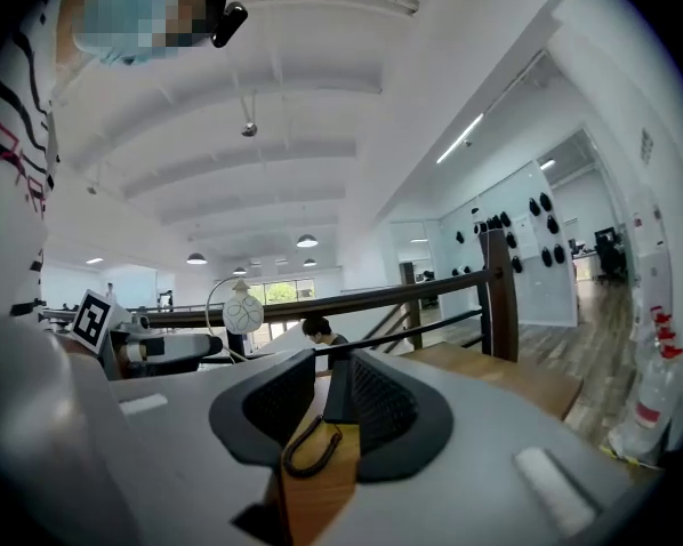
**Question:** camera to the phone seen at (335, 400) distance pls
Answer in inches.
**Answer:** 16.3 inches

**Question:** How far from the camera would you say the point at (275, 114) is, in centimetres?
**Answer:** 222.6 centimetres

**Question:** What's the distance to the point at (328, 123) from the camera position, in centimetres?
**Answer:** 266.7 centimetres

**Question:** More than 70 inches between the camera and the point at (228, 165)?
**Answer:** yes

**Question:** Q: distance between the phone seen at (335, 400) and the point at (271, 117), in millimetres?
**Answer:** 3812 millimetres

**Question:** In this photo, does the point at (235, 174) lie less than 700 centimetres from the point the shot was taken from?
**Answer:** yes

